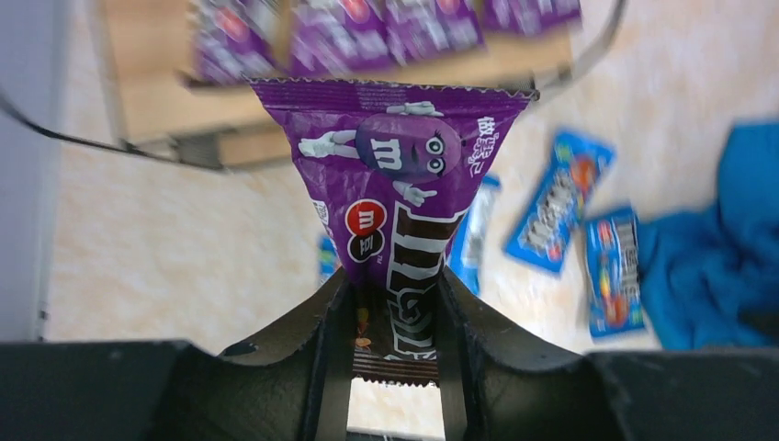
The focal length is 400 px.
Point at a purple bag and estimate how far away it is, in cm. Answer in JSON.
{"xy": [339, 45], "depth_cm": 22.6}
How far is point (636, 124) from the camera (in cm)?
41.1
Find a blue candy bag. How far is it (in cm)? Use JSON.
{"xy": [582, 156], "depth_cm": 39.8}
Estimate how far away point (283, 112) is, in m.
0.094
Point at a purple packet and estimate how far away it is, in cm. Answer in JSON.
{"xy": [396, 142], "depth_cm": 9.5}
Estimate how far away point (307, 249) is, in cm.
42.1
